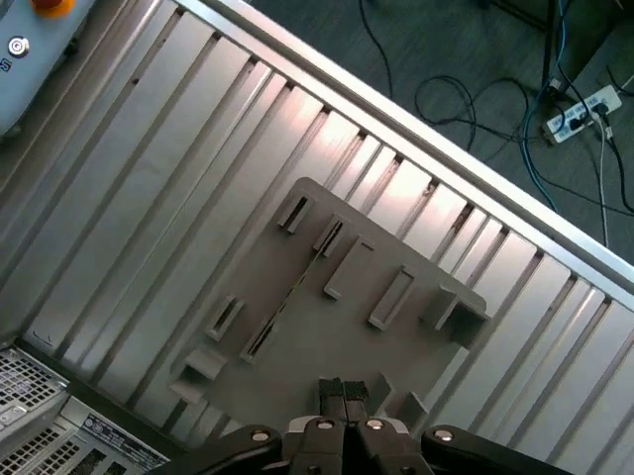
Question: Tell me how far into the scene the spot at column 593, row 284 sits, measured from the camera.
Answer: approximately 36.3 cm

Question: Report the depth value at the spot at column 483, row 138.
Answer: approximately 118.7 cm

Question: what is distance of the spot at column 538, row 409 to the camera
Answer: approximately 36.5 cm

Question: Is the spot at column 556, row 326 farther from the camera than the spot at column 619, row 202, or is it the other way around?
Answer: the spot at column 619, row 202

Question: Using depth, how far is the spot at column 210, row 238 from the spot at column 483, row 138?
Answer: approximately 107.8 cm

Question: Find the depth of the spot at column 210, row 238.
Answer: approximately 35.4 cm

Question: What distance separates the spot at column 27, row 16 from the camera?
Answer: approximately 30.8 cm

